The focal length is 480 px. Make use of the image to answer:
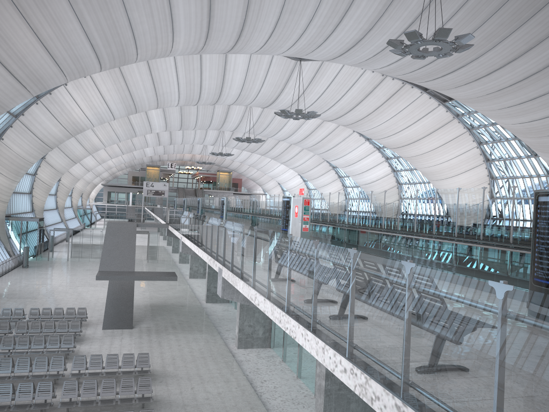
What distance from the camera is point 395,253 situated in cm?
1269

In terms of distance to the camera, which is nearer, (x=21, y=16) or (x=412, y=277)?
(x=412, y=277)

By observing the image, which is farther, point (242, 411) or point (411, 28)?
point (411, 28)

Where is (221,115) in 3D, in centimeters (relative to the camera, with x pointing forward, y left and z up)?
(6147, 683, 1168)

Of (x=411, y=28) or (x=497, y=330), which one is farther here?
(x=411, y=28)

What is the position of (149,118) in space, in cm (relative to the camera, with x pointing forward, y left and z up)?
(5898, 1546, 1087)

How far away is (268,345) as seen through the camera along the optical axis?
2192 cm

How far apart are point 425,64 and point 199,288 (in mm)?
22839

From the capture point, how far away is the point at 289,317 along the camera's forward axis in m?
6.31

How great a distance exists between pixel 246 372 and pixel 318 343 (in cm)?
1428

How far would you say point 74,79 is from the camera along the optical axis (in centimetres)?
2816

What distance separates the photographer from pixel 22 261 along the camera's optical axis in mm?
43661

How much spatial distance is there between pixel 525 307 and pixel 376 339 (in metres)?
1.70

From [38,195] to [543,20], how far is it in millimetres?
54986

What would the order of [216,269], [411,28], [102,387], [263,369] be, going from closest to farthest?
[216,269]
[102,387]
[263,369]
[411,28]

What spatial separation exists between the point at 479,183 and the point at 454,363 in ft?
175

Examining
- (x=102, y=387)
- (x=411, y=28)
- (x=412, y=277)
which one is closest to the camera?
(x=412, y=277)

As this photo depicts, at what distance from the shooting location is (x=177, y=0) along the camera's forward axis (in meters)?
23.7

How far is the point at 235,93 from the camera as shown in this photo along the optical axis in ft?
148

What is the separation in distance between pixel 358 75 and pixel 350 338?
41.7 meters

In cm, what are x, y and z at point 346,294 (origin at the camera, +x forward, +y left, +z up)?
(467, -70, -87)

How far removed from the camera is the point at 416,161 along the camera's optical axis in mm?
54331

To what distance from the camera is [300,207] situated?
16.4 meters
